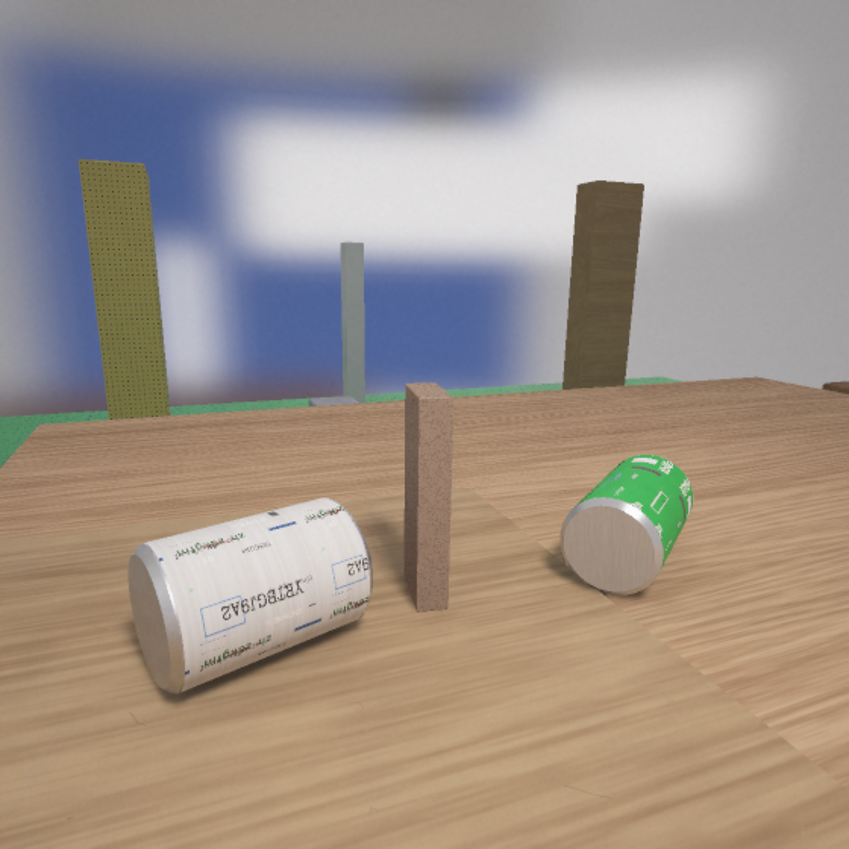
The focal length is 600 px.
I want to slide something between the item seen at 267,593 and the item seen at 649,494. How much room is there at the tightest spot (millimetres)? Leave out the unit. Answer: 137
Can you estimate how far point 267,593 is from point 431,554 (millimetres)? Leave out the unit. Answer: 106
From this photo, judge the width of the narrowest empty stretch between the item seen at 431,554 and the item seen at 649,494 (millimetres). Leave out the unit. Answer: 83
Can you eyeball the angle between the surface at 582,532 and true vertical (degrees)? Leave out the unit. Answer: 0
